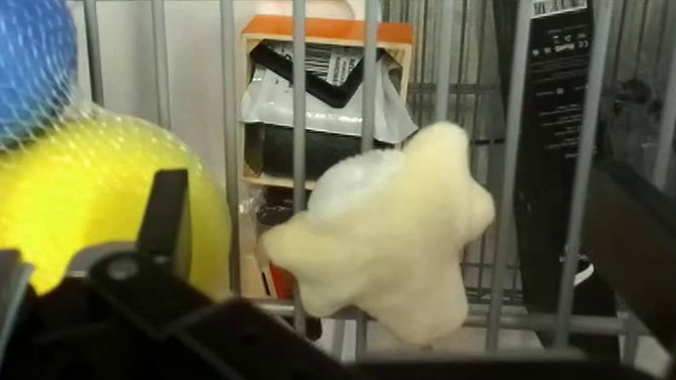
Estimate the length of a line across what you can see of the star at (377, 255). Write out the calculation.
Physical size ≈ 5.8 cm
Edge pixels: (298, 288), (494, 208)
Apparent size = √((494 − 298)² + (288 − 208)²) = 212 px
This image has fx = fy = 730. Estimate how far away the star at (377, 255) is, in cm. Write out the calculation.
Distance from the camera = focal length × physical size / apparent size = 730 × 5.8 / 212 = 20.0 cm
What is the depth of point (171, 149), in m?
0.193
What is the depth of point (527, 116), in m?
0.691
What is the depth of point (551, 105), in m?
0.666
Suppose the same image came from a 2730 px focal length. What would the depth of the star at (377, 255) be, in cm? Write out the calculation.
Distance from the camera = focal length × physical size / apparent size = 2730 × 5.8 / 212 = 74.7 cm
